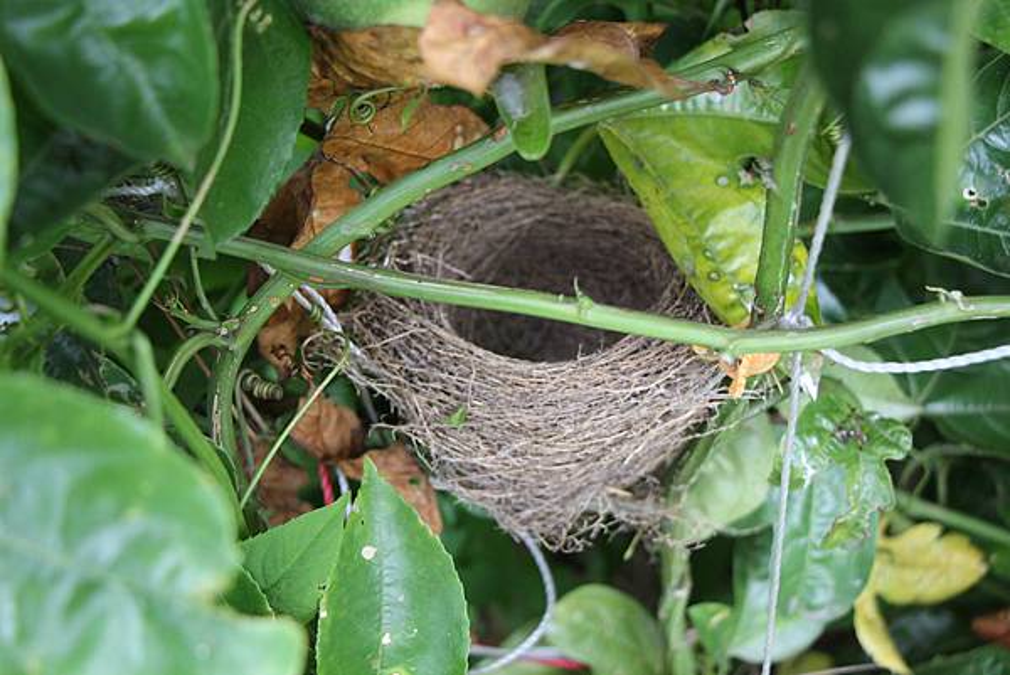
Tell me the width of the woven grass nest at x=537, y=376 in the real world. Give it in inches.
roughly 4.2 inches

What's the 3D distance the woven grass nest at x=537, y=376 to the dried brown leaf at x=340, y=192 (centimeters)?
roughly 7.0 centimeters

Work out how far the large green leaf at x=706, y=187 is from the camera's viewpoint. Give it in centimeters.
roughly 41.9 centimeters

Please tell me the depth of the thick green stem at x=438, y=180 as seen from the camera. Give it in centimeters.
roughly 39.2 centimeters

